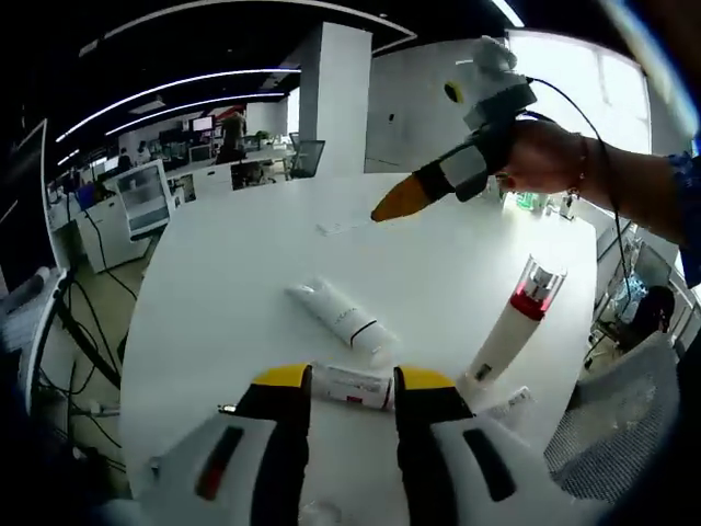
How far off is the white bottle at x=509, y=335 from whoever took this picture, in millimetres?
168 millimetres.

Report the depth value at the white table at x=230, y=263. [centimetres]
41.0 centimetres.

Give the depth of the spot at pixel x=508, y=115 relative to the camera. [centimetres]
11.8 centimetres.

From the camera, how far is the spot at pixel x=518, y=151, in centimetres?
13.7 centimetres.

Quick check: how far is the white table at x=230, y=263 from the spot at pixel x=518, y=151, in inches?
18.7 inches.

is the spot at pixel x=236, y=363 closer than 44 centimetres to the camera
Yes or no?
Yes.

